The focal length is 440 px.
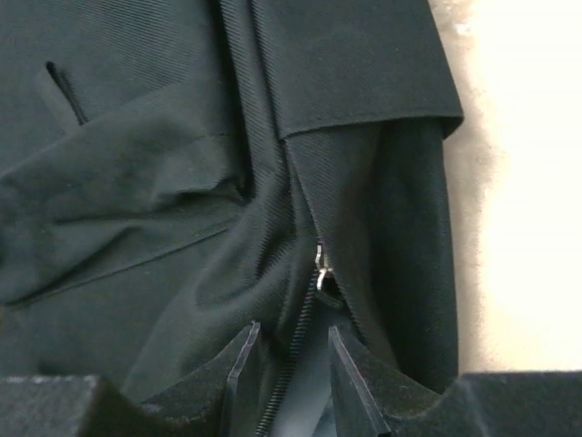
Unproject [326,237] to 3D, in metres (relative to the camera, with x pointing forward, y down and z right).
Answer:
(0.138, 0.006, 0.011)

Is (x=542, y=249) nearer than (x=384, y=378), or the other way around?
(x=384, y=378)

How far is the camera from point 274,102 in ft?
0.476

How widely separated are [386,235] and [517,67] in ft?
0.299

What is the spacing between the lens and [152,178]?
0.596 feet

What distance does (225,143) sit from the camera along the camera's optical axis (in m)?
0.159

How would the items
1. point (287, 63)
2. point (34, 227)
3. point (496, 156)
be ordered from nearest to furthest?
point (287, 63) < point (496, 156) < point (34, 227)

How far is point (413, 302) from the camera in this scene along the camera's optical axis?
164mm

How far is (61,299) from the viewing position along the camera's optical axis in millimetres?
248

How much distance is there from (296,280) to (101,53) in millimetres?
128

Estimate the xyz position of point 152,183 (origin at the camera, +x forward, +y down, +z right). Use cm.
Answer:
(18.3, -1.5, -5.8)

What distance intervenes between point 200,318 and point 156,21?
113 mm

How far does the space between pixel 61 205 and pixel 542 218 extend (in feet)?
0.696

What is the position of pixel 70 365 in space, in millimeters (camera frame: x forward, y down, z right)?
(246, 83, -124)

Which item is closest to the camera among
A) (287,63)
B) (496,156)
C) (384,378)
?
(384,378)

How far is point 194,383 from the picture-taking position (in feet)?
0.286

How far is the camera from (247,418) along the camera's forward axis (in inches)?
3.87

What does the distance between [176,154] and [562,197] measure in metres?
0.149

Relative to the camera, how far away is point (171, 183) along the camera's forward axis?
0.175 meters

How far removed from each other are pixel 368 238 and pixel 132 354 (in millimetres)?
136

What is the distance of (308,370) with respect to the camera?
0.531ft

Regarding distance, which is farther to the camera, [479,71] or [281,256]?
[479,71]

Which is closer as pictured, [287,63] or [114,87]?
[287,63]
